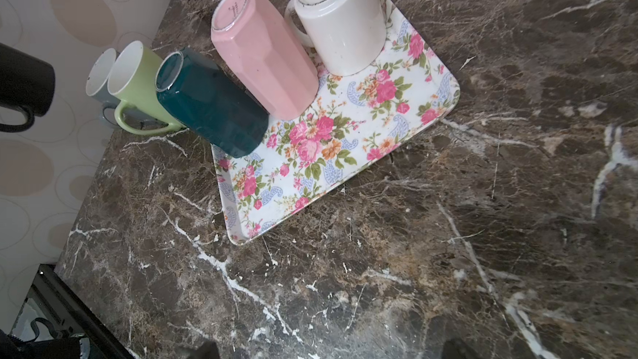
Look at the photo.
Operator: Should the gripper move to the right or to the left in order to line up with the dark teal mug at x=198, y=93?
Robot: Left
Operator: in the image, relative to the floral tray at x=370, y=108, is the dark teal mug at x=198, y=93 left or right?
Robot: Left
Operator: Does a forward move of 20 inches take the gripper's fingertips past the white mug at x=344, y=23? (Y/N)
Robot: Y
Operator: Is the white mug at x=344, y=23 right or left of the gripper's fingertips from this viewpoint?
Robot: Right
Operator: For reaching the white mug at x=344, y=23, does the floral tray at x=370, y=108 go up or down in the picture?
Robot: Up
